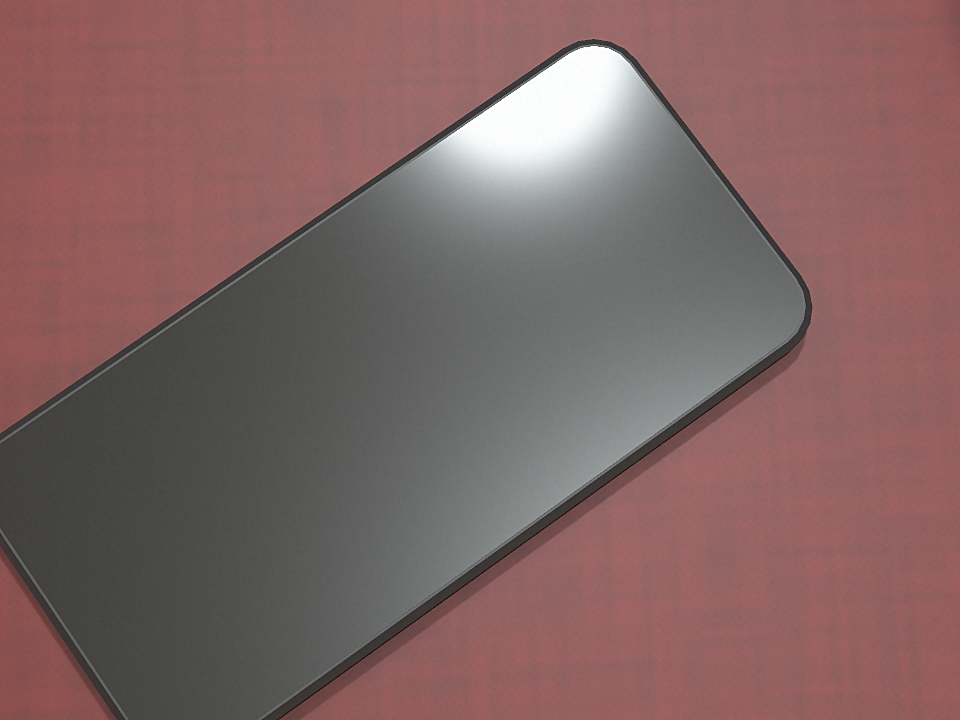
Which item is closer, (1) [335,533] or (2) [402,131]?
(1) [335,533]

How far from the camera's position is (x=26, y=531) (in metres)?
0.34

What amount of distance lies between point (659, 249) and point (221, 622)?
0.10 m

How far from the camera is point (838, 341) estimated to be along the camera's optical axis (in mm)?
351

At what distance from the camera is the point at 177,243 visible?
13.91 inches

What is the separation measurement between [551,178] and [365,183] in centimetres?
3.5

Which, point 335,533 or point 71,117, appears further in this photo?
point 71,117

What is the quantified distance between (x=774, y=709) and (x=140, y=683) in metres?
0.11

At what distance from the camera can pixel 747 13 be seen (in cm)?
36.3

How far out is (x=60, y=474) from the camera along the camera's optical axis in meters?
0.34

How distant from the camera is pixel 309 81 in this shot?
14.15 inches

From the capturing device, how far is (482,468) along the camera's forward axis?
0.34m

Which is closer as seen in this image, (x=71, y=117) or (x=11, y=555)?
(x=11, y=555)

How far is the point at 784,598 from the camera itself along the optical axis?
1.124ft

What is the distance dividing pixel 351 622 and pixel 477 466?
0.117 ft

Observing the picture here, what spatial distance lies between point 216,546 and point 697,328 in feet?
0.31

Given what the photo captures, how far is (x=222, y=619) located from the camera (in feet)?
1.09

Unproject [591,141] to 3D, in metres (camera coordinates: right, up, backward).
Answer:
(0.021, 0.041, -0.349)

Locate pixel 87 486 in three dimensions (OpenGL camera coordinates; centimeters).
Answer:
(-7.1, -2.3, -33.7)

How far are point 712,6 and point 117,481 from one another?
14.5 cm

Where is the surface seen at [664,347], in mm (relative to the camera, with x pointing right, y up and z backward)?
(34, 2, -342)
